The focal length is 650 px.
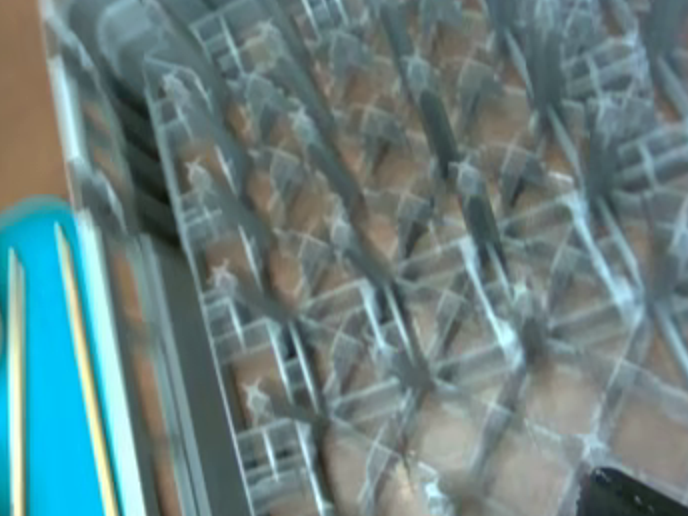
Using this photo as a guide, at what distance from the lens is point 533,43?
336 mm

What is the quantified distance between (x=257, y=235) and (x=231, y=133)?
6.6 centimetres

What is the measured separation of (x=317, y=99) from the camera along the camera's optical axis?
0.378 m

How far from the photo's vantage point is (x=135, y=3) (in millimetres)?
378

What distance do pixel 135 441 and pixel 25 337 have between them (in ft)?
0.651

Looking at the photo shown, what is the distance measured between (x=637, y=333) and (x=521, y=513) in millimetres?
92

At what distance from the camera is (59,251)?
1.354 feet

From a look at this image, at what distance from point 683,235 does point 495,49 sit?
0.132m

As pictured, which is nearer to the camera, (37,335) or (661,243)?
(661,243)

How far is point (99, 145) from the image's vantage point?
0.326m

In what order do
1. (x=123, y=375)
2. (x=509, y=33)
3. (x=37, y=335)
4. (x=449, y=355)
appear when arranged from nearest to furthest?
(x=123, y=375) → (x=449, y=355) → (x=509, y=33) → (x=37, y=335)

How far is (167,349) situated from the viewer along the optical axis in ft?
0.992

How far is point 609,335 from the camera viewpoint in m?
0.297

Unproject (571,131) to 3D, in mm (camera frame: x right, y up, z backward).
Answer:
(109, 62, -331)

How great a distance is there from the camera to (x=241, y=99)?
394 mm

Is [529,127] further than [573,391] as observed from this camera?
Yes

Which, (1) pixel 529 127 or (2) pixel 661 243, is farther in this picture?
(1) pixel 529 127

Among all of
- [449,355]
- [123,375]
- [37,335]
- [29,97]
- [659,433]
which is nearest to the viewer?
[123,375]

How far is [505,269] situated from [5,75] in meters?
0.412

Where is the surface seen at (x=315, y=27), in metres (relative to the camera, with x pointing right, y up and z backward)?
(-0.019, 0.139, -0.394)

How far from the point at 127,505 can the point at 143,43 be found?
0.923 ft

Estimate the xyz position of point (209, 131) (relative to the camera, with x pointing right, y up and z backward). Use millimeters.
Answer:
(-82, 77, -386)

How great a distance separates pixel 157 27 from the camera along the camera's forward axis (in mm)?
393
